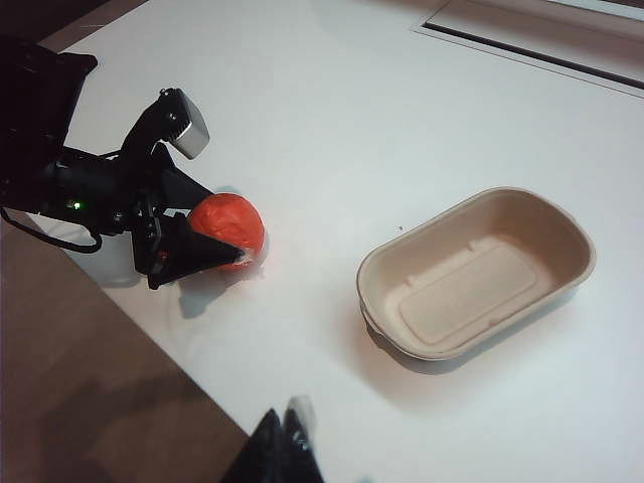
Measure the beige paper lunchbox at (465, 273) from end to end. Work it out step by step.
Physical span: about 19.2 cm
Endpoints: (373, 327), (568, 215)
Span in pixels = sqrt((568 - 373)^2 + (327 - 215)^2) = 225 px
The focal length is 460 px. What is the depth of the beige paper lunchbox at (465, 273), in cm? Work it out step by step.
Depth = focal length * physical span / span in pixels = 460 * 19.2 / 225 = 39.3 cm
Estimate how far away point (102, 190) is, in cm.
35.1
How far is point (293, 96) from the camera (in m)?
0.62
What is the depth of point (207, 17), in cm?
79.4
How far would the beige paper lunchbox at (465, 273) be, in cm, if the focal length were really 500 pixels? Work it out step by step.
Depth = focal length * physical span / span in pixels = 500 * 19.2 / 225 = 42.7 cm
